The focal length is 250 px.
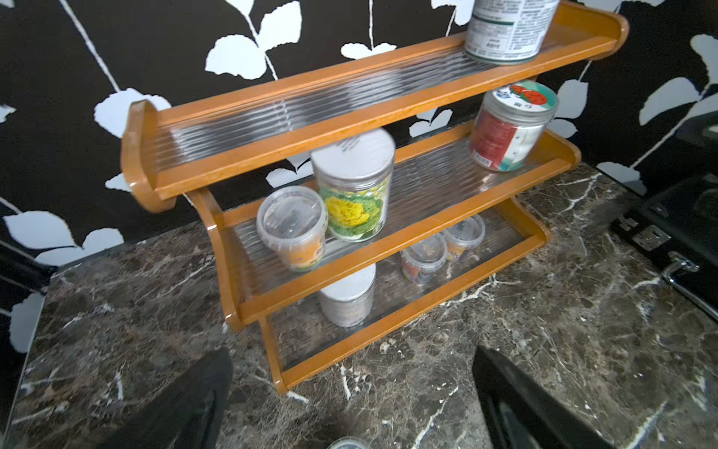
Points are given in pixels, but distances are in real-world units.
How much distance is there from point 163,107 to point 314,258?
0.359m

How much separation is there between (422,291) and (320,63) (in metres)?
0.424

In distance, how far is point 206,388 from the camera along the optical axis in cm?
7.9

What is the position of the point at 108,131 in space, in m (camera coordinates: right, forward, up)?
(-0.381, 0.391, 0.126)

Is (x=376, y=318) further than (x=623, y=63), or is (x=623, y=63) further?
(x=623, y=63)

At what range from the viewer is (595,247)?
45.7 cm

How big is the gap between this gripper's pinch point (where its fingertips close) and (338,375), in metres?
0.302

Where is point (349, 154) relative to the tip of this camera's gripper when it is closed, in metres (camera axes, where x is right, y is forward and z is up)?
(-0.003, 0.145, 0.107)

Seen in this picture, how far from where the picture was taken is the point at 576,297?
1.327 ft

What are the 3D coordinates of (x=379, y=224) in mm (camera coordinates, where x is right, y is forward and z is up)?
(31, 291, -7)

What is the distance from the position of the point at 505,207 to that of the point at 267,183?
0.508 m

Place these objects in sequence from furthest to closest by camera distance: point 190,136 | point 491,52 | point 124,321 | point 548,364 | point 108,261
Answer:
point 108,261, point 124,321, point 548,364, point 491,52, point 190,136

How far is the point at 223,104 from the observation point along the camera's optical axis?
8.87 inches

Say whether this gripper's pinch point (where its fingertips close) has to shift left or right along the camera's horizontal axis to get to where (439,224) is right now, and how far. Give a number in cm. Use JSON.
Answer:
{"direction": "right", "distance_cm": 10.5}

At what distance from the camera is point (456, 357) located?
36.1 centimetres

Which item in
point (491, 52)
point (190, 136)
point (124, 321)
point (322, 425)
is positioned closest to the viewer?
point (190, 136)

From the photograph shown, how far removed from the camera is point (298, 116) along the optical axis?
0.212m

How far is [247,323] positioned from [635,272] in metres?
0.609

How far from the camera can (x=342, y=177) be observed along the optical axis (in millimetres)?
225

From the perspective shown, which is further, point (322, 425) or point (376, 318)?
point (376, 318)

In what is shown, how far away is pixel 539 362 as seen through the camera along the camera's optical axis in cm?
35.3

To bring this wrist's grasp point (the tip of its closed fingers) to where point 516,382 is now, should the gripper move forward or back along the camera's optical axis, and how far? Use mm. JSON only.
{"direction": "back", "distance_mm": 21}

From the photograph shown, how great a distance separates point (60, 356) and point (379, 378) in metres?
0.484

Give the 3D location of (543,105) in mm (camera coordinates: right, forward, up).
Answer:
(229, 301, 126)

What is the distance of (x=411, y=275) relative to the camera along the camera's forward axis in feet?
1.301

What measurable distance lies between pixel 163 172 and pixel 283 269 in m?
0.146

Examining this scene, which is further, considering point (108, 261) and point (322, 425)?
point (108, 261)
